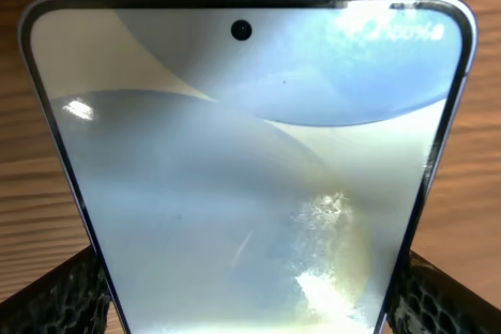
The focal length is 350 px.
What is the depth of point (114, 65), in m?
0.061
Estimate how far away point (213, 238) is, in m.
0.082
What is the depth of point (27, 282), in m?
0.161
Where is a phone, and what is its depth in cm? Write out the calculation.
Pixel: (249, 110)
Edges: (62, 162), (437, 162)
Size in the image = 437 - 62 = 375 px
True size ~ 7.6 cm
Distance from the camera = focal length * true size / size in the image = 350 * 7.6 / 375 = 7.1 cm
